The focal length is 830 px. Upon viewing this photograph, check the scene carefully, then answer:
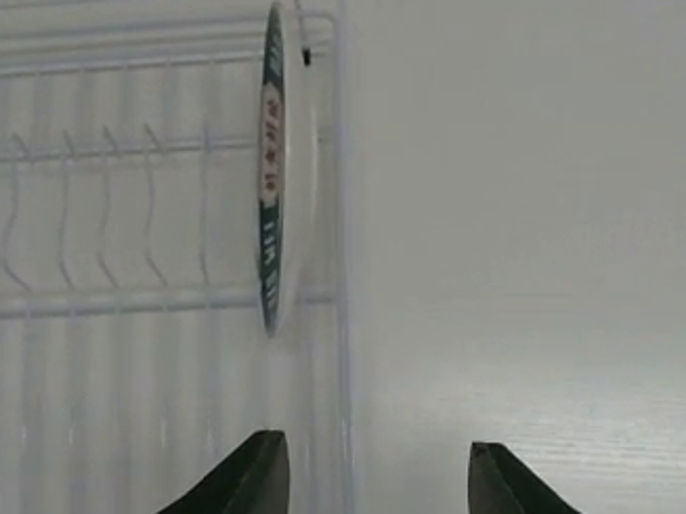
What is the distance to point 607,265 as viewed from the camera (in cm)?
52.4

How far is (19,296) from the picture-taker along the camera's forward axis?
1.856 ft

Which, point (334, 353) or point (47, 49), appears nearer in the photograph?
point (334, 353)

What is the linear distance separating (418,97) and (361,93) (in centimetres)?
3.8

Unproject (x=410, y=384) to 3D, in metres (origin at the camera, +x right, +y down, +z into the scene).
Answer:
(0.043, 0.082, 0.521)

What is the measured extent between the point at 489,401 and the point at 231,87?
27.5 centimetres

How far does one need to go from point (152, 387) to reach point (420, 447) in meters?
0.179

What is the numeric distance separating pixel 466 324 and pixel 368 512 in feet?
0.442

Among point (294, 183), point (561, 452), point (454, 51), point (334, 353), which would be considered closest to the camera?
point (294, 183)

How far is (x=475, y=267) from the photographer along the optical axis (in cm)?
53.3

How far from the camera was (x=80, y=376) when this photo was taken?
548 millimetres

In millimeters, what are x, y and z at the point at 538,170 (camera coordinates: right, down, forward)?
(128, -56, 543)

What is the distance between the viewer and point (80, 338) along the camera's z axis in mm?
554

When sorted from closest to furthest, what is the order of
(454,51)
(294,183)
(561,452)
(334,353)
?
1. (294,183)
2. (561,452)
3. (334,353)
4. (454,51)

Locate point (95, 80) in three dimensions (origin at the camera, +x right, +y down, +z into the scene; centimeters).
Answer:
(-17.1, -12.1, 59.6)

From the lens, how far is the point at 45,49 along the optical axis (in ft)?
1.986

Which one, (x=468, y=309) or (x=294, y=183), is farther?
(x=468, y=309)

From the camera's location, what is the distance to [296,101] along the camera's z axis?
1.571 feet

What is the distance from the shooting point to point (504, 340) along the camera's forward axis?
520 mm

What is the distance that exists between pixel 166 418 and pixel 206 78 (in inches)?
9.18

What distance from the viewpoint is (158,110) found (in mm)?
585

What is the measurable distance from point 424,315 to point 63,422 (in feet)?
0.808

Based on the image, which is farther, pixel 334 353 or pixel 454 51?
pixel 454 51
